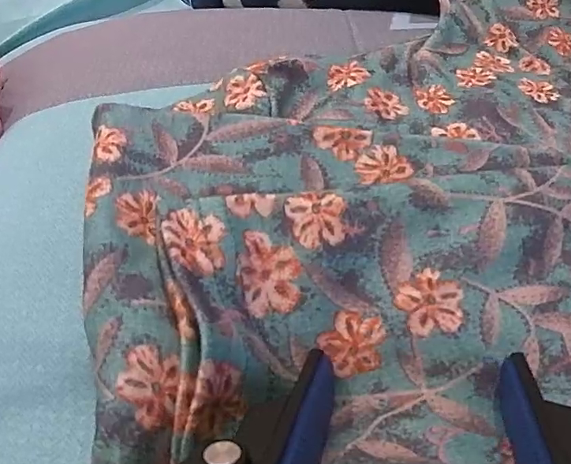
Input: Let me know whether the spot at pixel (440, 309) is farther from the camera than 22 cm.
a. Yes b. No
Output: b
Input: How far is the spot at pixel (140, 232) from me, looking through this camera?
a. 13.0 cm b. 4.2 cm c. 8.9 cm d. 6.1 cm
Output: a
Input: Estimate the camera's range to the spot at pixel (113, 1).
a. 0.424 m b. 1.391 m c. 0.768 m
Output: a
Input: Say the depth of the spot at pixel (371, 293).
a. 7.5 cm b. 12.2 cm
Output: b
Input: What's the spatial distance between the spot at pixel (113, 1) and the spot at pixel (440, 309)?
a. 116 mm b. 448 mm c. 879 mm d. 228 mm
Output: b
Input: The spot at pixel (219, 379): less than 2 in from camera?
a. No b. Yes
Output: a
